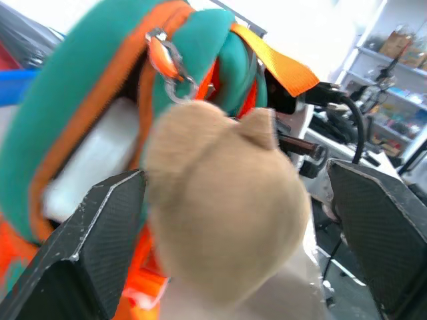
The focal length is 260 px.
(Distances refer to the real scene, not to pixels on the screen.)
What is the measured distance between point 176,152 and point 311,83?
0.332 ft

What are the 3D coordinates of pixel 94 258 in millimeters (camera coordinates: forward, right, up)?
(63, -29, -23)

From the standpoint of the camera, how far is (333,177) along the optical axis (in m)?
0.10

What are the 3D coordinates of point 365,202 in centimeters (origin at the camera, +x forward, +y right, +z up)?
(7.7, 4.5, -1.2)

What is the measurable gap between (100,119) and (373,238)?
114 millimetres

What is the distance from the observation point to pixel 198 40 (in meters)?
0.11

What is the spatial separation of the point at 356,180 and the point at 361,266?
2.6 centimetres

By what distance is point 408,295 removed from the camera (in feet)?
0.20

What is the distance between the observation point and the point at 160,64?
0.10 m

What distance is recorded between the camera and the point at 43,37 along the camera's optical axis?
0.47 meters

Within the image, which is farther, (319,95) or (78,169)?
(319,95)

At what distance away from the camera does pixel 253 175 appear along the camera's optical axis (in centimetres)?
9.8

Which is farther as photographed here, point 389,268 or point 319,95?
point 319,95

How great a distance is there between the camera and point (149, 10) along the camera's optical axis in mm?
112

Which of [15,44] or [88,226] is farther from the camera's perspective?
[15,44]

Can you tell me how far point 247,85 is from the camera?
6.25 inches

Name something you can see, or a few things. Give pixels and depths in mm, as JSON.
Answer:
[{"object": "white box", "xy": [100, 163], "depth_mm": 118}]

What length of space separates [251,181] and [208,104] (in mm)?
34
